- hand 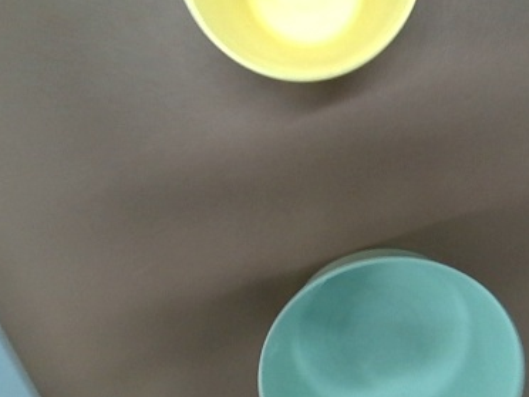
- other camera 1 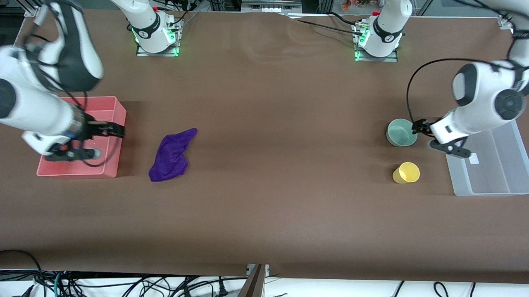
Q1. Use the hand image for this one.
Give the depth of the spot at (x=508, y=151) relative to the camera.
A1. About 25.7cm.

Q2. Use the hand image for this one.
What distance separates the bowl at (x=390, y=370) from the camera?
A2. About 29.3cm.

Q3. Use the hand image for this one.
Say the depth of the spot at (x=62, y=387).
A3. About 31.2cm.

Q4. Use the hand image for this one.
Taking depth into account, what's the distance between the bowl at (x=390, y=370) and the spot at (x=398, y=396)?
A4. About 1.6cm.

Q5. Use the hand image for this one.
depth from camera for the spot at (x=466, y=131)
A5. About 25.7cm.

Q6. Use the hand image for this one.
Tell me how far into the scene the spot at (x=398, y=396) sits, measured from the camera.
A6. About 29.5cm.

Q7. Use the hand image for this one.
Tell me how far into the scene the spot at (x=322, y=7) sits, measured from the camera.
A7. About 24.4cm.

